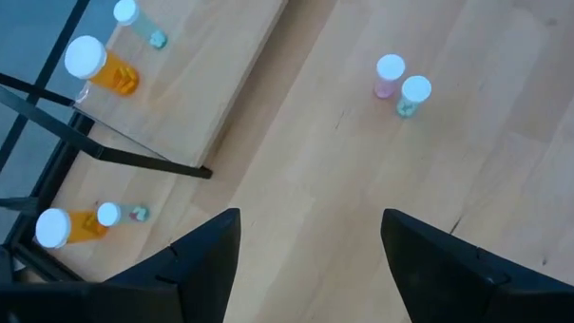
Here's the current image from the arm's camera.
[request] Suppose a robot drags the pink bottle located at column 390, row 65 a little to the left. Relative to the image, is that toward the centre or away from the centre?
A: toward the centre
B: away from the centre
[reply] A
[request] Suppose the picture is shown in a mirror. Does the small bottle located at column 417, row 85 then appear on the right?
A: yes
B: no
[reply] B
[request] Switching this landscape shot to portrait by rotating it 90 degrees to the right, is the small bottle located at column 417, row 85 above or below the white cap located at column 86, row 51?
A: below
B: above
[reply] A
[request] If some code reports x(the pink bottle located at column 390, row 65) > x(the white cap located at column 86, row 51) for this photo, which way across the image, left or right, does its x-axis run?
A: left
B: right
[reply] B
